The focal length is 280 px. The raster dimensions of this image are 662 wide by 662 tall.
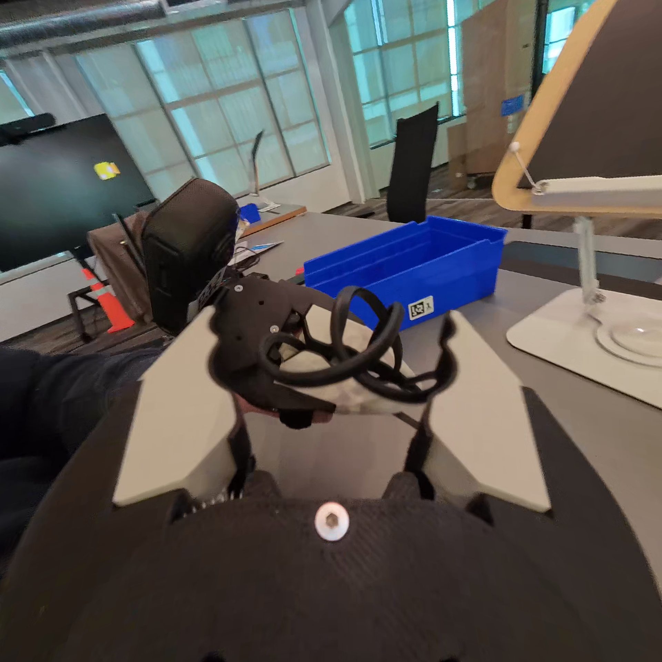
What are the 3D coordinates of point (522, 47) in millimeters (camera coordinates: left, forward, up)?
(-1847, 2674, 2734)

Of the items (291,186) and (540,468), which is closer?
(540,468)

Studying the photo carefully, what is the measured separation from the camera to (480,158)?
3.375 meters

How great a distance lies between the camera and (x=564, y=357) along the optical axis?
312mm

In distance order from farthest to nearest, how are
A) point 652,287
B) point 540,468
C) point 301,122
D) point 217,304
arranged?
point 301,122, point 652,287, point 217,304, point 540,468

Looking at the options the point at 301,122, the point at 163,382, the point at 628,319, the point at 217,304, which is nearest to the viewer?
the point at 163,382

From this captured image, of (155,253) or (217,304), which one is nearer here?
(155,253)

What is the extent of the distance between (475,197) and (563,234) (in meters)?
3.444

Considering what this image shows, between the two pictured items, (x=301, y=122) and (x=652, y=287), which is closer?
(x=652, y=287)

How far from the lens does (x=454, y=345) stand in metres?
0.101

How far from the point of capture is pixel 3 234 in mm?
2686

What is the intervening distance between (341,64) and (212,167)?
8.337 ft

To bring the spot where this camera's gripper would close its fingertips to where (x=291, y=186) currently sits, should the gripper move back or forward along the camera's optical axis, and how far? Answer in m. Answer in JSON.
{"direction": "forward", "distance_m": 4.758}

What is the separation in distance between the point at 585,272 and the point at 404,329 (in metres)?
0.227

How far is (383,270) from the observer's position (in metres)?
0.591

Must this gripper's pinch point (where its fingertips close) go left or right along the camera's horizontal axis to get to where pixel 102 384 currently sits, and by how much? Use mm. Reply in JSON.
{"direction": "left", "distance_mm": 232}

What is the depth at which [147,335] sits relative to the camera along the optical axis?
2777 millimetres

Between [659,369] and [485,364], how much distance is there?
0.319 metres

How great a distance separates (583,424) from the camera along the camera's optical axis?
0.825 ft

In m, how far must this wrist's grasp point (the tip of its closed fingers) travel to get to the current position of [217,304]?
0.085

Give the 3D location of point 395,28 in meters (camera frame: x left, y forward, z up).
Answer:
(-1.008, 4.352, 4.735)

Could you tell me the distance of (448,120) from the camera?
4.849 metres

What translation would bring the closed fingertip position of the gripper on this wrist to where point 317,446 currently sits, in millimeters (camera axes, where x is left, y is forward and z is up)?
(16, 162, -145)

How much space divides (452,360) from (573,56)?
0.412m

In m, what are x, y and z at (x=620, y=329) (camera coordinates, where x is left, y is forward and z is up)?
(-0.324, 0.311, 0.002)

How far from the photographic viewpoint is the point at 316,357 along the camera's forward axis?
177mm

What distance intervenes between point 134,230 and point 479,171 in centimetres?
380.2
